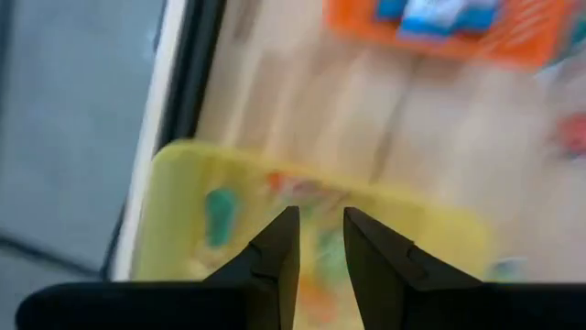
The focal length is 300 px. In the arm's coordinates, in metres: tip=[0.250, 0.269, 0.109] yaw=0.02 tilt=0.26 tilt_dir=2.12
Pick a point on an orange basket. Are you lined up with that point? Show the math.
Orange basket: at (517, 42)
Spot straight below the gripper: (330, 175)
Offset right in the picture ≈ 0.100 m
Offset up in the picture ≈ 0.079 m
Picture right, in the arm's axes = (cos(yaw), sin(yaw)) = (cos(0.02), sin(0.02)) = (1.000, 0.020)
Picture up, in the arm's axes = (-sin(yaw), cos(yaw)) = (-0.020, 1.000)
Move = offset right × picture right + offset up × picture up = 0.100 × (1.000, 0.020) + 0.079 × (-0.020, 1.000) = (0.098, 0.081) m
Target = tip + move = (0.250, 0.269) + (0.098, 0.081) = (0.348, 0.350) m
Length of the move = √(0.098² + 0.081²) = 0.127 m
Lined up (within 0.02 m)? 0.127 ≥ 0.02, so no
